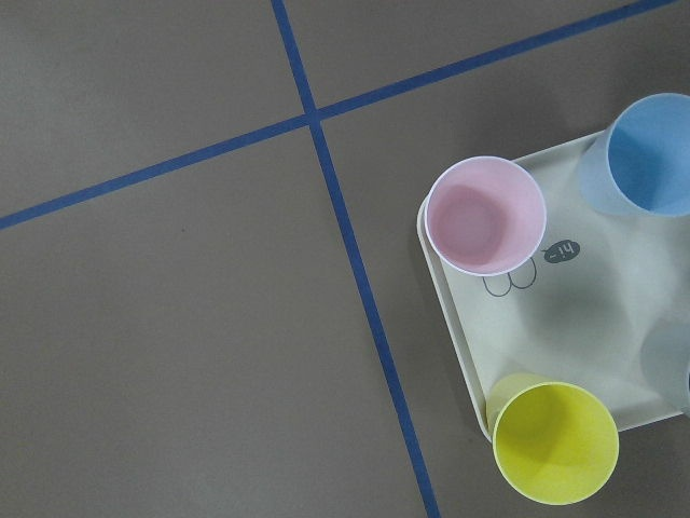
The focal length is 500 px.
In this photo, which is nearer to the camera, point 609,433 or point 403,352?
point 609,433

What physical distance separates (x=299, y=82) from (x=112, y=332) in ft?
0.877

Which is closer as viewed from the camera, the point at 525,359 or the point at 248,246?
the point at 525,359

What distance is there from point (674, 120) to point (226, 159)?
33.4 cm

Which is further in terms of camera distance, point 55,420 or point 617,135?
point 55,420

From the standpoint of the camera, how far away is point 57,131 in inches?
17.39

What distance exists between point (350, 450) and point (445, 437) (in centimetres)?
7.8

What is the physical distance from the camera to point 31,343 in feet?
1.445

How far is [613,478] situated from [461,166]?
0.899ft

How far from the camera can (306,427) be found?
1.364ft

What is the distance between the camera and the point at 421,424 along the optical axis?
40.7 cm

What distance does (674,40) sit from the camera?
39.4cm

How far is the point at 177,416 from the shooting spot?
1.400 feet

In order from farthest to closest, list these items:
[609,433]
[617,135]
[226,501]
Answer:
[226,501] → [617,135] → [609,433]

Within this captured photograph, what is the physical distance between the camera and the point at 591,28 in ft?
1.314

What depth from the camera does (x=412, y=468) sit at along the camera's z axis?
0.407 metres

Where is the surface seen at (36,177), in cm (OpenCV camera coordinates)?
(-27.4, -7.5, 44.3)

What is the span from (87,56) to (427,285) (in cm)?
35.7

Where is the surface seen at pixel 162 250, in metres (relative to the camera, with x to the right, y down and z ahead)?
(-0.157, -0.009, 0.431)

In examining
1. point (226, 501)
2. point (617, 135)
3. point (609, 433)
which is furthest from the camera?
point (226, 501)

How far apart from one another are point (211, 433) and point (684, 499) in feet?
1.246

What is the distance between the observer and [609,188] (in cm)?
32.6

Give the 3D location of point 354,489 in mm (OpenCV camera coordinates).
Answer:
(7, 186, 411)
